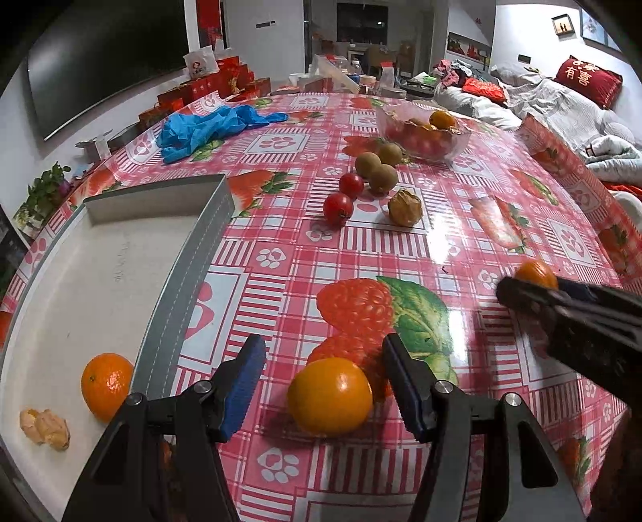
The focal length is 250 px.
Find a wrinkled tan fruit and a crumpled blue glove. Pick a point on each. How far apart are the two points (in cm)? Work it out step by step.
Wrinkled tan fruit: pixel (404, 208), depth ≈ 16.8 cm
Crumpled blue glove: pixel (209, 126), depth ≈ 28.5 cm
Offset in the image plane ≈ 27.9 cm
Depth offset = 28.5 - 16.8 = 11.7 cm
Total distance = √(offset in the image plane² + depth offset²) = √(27.9² + 11.7²) = 30.3 cm
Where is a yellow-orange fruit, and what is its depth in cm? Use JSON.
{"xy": [329, 396], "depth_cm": 8.2}
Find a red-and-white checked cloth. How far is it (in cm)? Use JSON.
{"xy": [280, 249], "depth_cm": 16.9}
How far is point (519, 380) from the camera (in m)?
0.105
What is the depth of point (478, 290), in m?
0.146
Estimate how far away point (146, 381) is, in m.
0.087
